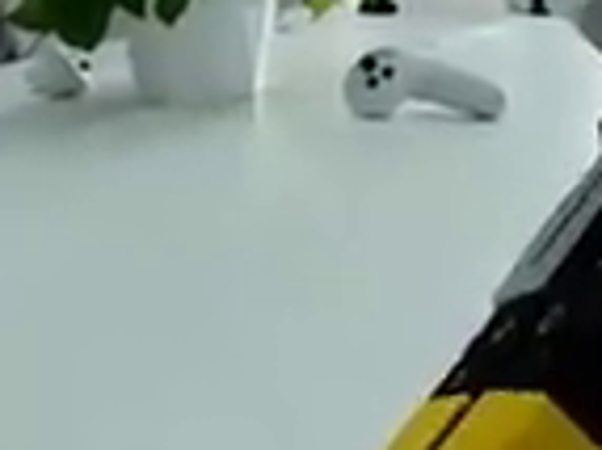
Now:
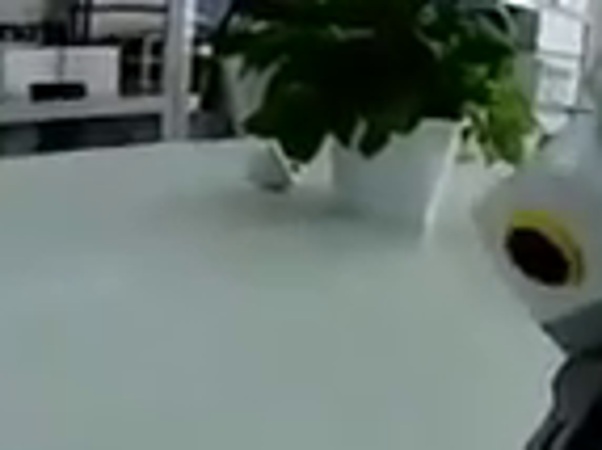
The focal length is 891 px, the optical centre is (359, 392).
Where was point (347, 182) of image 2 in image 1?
[149, 66]
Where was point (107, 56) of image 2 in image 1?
out of view
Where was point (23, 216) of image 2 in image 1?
out of view
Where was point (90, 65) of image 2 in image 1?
out of view
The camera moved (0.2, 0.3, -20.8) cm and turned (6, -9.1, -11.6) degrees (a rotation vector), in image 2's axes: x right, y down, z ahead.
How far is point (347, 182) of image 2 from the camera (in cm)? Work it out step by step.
Match in image 1: (149, 66)
Lens distortion: too large to triangulate
Estimated depth ≈ 101.4 cm
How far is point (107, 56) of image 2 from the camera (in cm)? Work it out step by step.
Match in image 1: out of view, so can't triangulate
Estimated depth ≈ 273.0 cm
